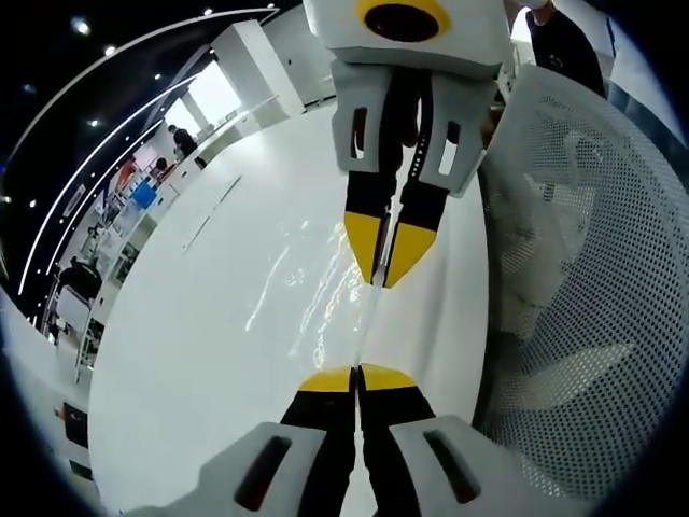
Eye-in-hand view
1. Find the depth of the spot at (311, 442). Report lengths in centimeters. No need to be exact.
5 centimeters
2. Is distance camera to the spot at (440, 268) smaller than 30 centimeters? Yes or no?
yes
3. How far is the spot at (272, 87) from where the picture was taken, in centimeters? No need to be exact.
303 centimeters
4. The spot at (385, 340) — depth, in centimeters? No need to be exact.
19 centimeters
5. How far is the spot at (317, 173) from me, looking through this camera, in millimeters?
408 millimeters
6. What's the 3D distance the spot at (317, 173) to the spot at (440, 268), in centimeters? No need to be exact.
30 centimeters
